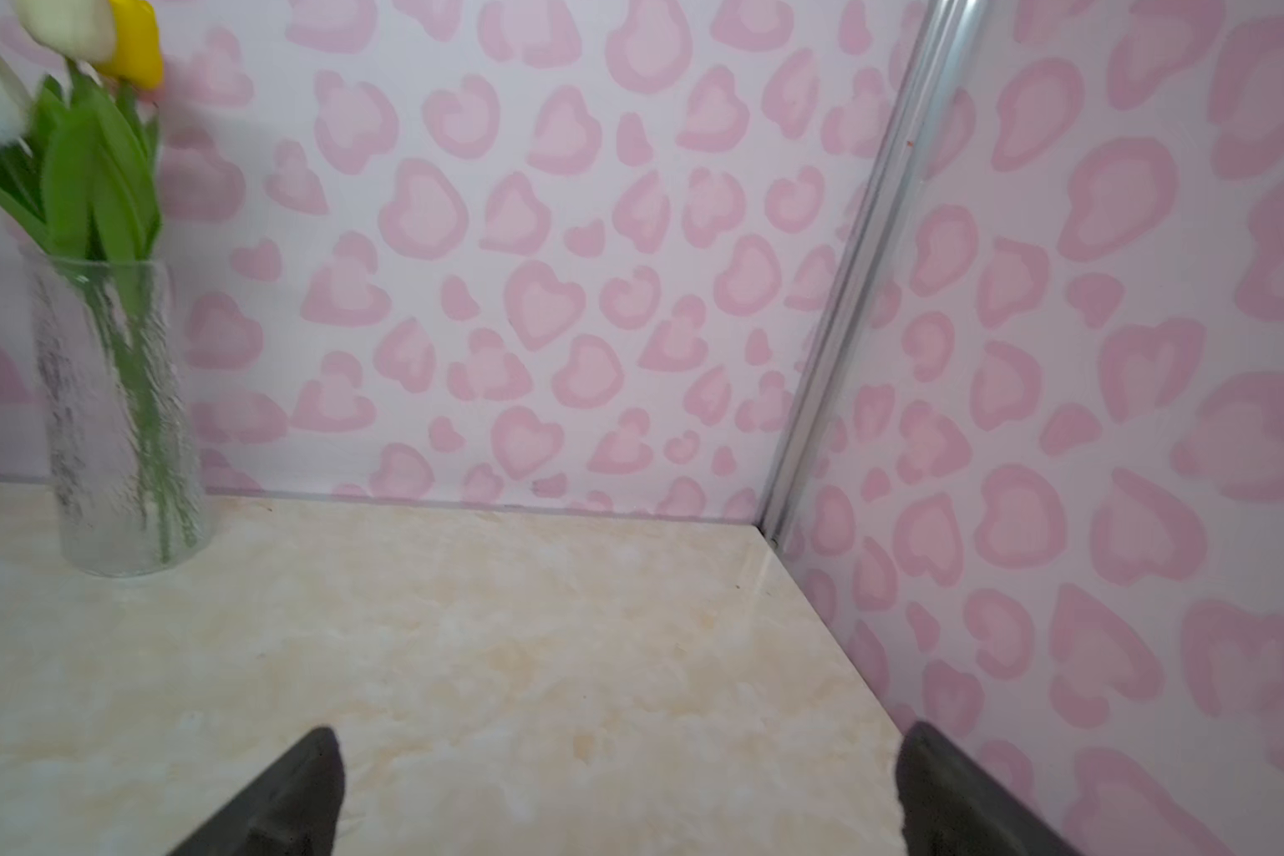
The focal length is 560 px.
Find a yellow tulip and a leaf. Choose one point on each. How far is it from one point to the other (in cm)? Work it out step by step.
Yellow tulip: at (138, 57), depth ≈ 29.5 cm
Leaf: at (71, 151), depth ≈ 27.6 cm
Gap in the image plane ≈ 5.8 cm
Depth gap = 29.5 − 27.6 = 1.9 cm
Straight-line distance = √(gap in the image plane² + depth gap²) = √(5.8² + 1.9²) = 6.1 cm
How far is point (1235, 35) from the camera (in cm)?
31.4
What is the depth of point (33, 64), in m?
0.37
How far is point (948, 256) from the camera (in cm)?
48.1
